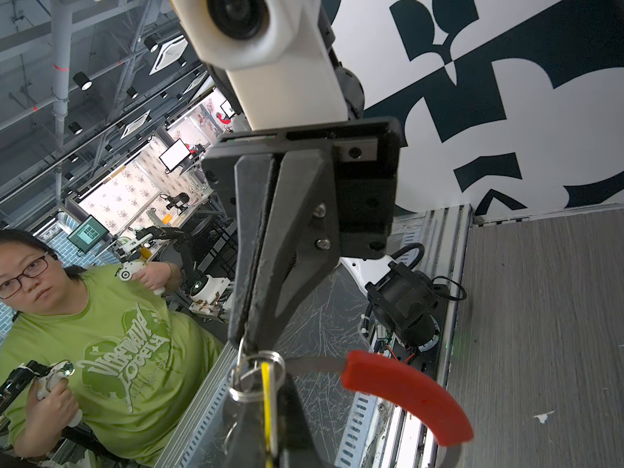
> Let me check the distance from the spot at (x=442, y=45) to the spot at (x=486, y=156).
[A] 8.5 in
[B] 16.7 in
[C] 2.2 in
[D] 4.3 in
[A] 8.5 in
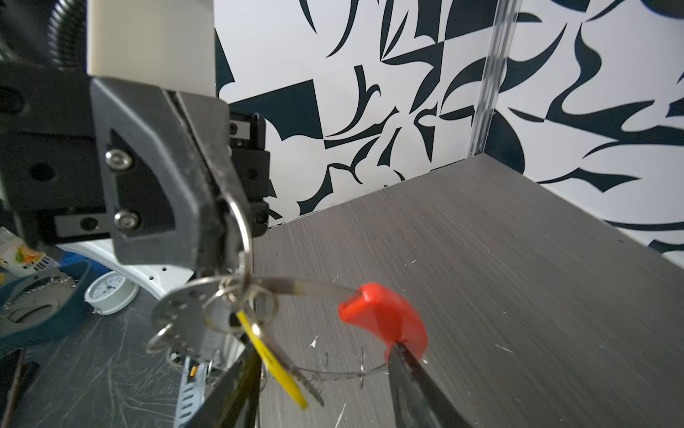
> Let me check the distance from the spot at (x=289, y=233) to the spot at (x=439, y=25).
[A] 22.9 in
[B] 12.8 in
[A] 22.9 in
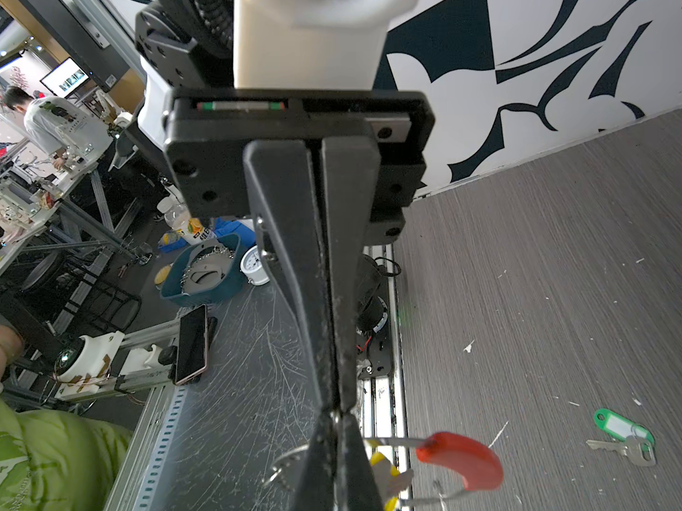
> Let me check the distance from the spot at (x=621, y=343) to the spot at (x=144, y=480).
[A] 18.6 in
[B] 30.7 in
[B] 30.7 in
